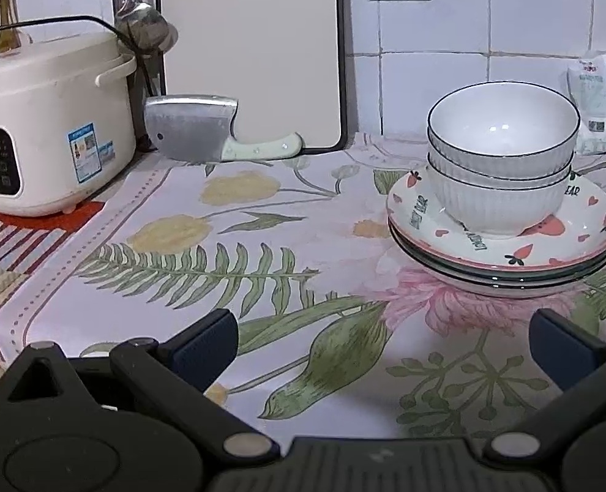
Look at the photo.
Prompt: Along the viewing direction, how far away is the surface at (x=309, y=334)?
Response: About 32 cm.

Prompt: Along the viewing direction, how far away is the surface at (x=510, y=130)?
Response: About 35 cm.

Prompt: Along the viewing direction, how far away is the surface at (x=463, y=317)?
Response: About 32 cm.

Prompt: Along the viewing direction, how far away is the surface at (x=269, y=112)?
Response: About 61 cm.

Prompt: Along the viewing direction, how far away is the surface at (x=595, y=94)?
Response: About 50 cm.

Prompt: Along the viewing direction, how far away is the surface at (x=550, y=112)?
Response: About 32 cm.

